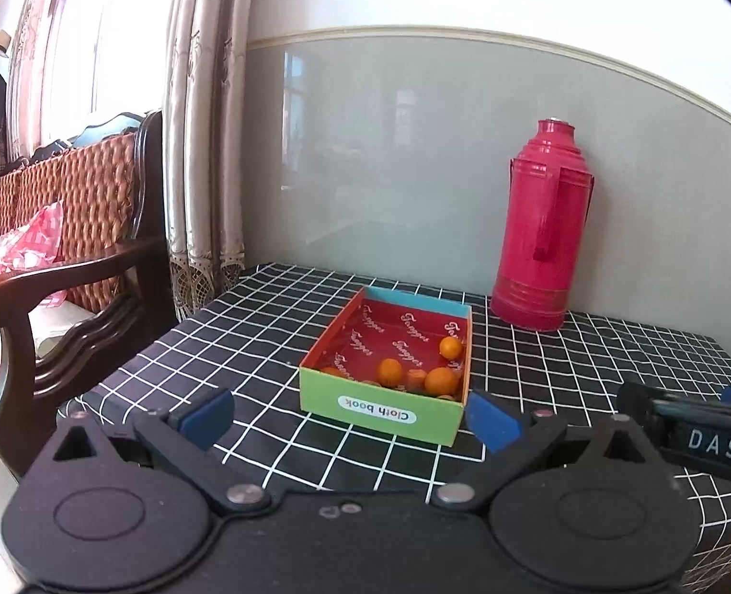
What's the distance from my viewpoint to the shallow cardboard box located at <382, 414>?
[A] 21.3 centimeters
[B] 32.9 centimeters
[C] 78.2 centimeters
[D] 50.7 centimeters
B

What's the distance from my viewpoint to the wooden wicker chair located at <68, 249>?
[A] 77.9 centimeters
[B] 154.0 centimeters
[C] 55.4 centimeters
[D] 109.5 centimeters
A

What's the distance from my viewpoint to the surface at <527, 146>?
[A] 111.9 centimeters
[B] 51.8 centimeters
B

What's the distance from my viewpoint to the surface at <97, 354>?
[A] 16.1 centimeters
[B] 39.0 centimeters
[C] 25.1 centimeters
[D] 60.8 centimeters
D

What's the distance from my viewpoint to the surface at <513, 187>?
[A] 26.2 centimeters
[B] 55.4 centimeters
B

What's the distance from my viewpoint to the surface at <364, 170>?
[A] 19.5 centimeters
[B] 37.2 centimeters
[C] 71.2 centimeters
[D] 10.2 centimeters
C

